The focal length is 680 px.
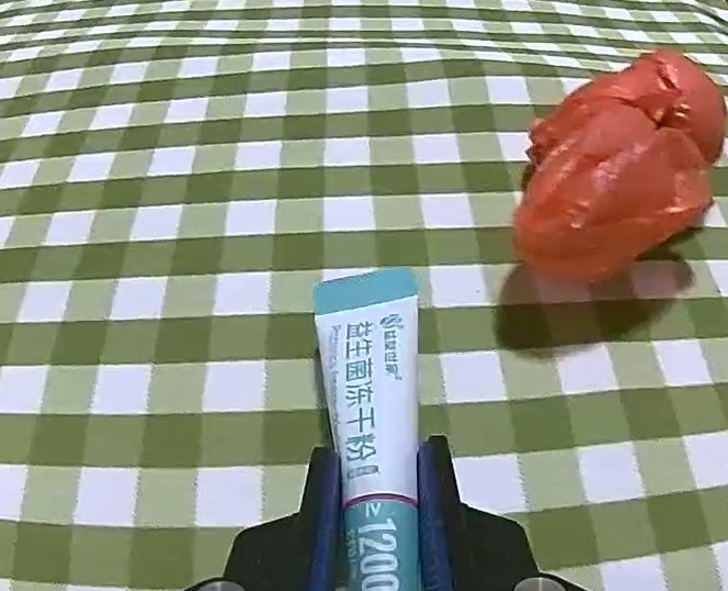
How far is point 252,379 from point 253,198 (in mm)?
64

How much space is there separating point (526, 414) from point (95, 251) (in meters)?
0.128

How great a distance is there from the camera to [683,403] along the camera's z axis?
6.13 inches

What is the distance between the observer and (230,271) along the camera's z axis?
18.2 centimetres

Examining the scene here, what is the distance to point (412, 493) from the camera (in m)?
0.114

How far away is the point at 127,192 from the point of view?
7.97 inches

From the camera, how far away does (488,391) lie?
0.521 feet

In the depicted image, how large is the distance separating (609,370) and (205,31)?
0.744 ft

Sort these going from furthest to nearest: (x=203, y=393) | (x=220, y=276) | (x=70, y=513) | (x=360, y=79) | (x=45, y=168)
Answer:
(x=360, y=79) > (x=45, y=168) > (x=220, y=276) > (x=203, y=393) > (x=70, y=513)

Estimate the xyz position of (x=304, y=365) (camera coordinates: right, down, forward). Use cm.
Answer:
(-1.4, 1.7, 16.3)

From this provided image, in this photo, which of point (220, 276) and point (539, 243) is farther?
point (220, 276)

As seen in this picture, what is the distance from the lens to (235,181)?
205mm

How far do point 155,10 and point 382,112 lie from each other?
15.8cm

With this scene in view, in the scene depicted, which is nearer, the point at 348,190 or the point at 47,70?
the point at 348,190

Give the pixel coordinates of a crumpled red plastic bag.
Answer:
(621,168)

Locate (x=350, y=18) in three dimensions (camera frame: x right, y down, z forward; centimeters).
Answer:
(-0.7, -13.0, 29.9)

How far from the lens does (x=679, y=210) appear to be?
15.9cm

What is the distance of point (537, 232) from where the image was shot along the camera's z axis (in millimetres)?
152
